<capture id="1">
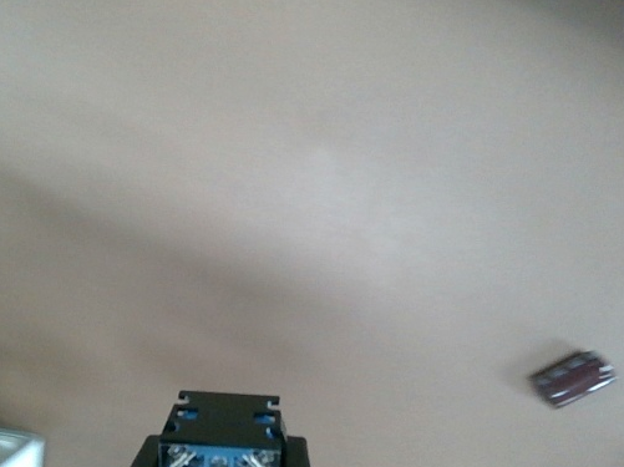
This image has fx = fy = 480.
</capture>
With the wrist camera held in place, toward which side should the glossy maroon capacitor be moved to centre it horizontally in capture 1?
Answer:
left
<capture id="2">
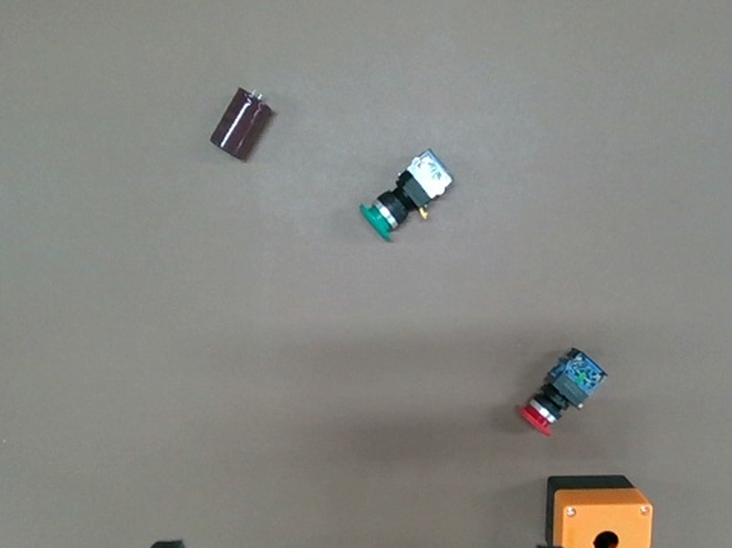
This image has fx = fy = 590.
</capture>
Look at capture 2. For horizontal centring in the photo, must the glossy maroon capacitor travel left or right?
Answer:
right
